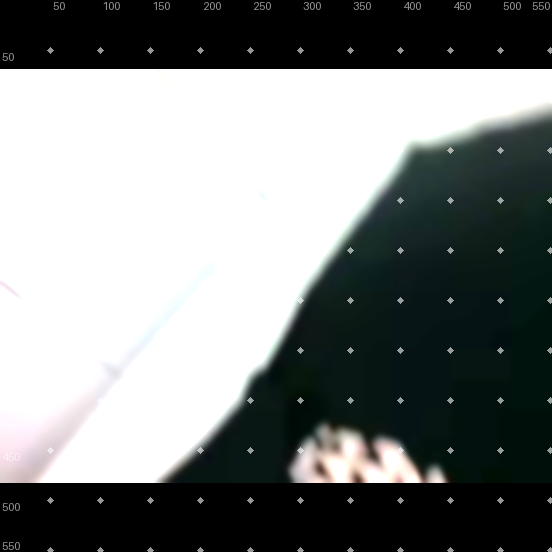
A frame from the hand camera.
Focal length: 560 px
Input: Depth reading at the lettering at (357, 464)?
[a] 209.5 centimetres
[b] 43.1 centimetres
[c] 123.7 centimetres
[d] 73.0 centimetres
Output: b
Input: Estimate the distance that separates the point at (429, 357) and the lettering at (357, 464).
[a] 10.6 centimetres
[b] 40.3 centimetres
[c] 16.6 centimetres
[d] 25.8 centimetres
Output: a
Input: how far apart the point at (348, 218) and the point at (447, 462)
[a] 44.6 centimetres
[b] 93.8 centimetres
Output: a
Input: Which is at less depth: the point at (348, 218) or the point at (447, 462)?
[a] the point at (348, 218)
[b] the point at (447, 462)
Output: b
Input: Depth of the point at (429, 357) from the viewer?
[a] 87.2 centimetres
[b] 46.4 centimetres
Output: b
